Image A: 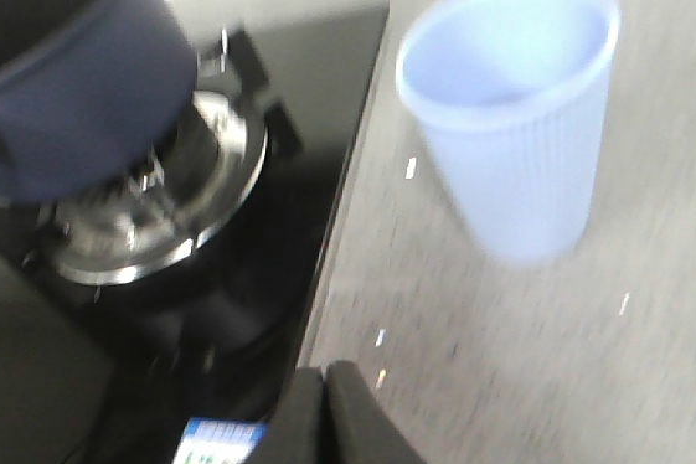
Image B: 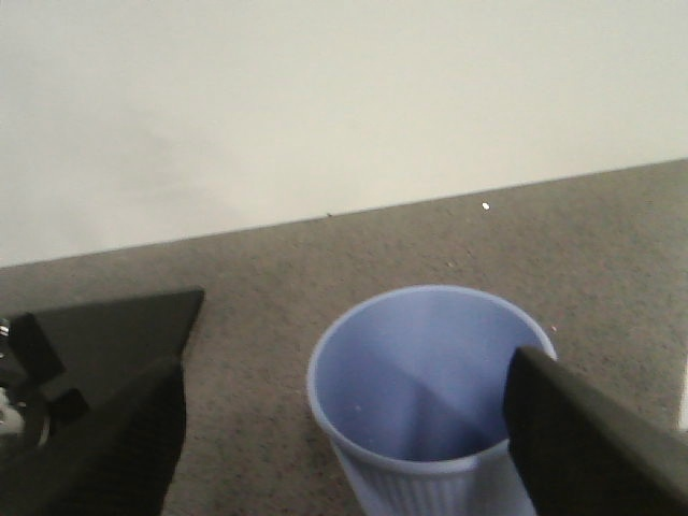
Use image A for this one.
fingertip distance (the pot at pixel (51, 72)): 0.252 m
